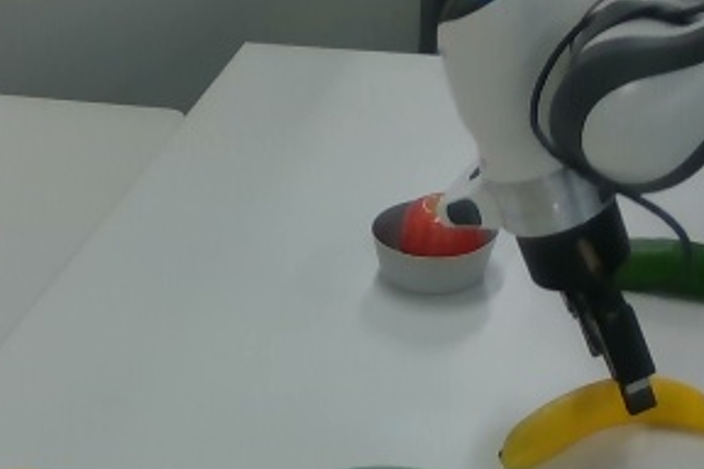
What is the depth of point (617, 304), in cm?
109.1
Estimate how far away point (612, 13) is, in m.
0.94
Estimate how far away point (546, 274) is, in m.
1.09
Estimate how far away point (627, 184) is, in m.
0.93
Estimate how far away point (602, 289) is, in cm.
108.7
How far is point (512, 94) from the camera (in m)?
1.00
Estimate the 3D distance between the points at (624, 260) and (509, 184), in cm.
11.3
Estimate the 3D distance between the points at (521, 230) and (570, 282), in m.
0.06
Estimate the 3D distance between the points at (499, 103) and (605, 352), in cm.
21.9
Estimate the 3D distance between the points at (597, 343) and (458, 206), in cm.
14.6
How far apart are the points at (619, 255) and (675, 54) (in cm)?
22.5
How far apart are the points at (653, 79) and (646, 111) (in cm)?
1.9
